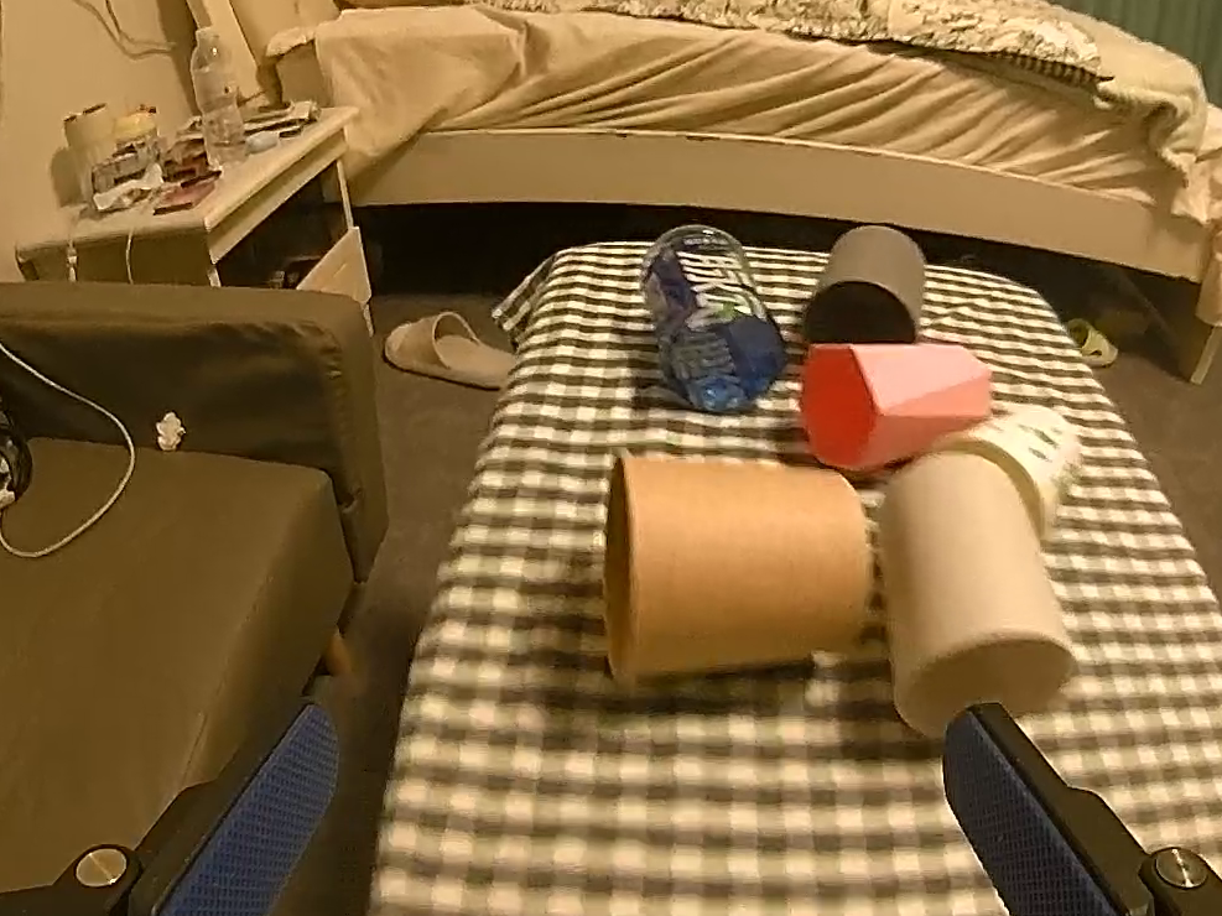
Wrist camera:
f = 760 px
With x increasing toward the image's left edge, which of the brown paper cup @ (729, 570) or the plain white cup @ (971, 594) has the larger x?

the brown paper cup

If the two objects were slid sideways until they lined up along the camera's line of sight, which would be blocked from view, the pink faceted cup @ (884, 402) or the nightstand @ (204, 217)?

the nightstand

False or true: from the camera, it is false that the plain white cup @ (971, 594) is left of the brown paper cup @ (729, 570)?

true

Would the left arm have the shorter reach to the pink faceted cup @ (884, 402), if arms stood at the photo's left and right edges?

no

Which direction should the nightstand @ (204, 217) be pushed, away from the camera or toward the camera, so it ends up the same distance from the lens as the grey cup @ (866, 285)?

toward the camera

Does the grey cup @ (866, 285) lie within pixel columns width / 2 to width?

yes

